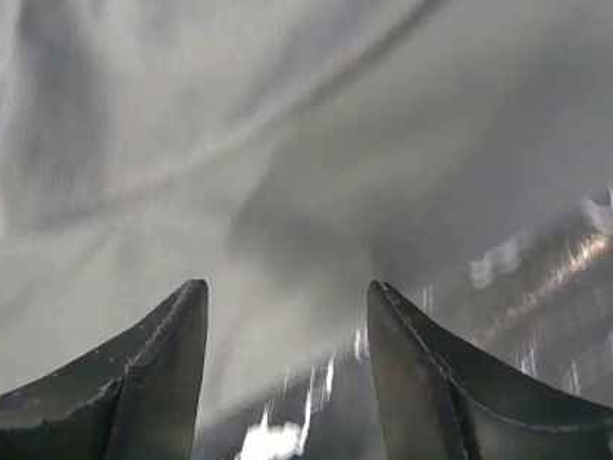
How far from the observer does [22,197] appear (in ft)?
0.659

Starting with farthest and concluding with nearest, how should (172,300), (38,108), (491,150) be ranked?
(38,108)
(491,150)
(172,300)

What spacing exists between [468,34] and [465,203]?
4.5 centimetres

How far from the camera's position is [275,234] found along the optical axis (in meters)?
0.179

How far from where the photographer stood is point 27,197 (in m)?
0.201

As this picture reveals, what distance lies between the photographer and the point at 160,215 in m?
0.188

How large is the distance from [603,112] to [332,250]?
0.267 ft

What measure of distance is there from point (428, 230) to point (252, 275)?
59mm

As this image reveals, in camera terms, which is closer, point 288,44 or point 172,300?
point 172,300

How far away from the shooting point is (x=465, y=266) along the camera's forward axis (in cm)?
16.7

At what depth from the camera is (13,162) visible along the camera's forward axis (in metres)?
0.196

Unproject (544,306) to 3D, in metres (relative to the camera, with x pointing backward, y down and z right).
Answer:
(-0.165, 0.022, 0.068)

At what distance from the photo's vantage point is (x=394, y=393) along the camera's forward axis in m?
0.112

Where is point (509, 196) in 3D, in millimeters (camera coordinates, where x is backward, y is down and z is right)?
(-156, -9, 55)

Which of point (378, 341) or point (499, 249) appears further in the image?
point (499, 249)

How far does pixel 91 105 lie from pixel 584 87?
14.1cm

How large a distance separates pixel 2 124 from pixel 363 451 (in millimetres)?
168

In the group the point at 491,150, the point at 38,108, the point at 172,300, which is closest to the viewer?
the point at 172,300

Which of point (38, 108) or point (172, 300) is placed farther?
point (38, 108)

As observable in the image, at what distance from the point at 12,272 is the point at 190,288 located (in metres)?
0.116

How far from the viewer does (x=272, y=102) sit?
0.535 feet

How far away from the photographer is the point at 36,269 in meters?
0.212

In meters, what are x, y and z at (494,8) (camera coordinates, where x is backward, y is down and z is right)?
(-0.139, -0.054, 0.046)
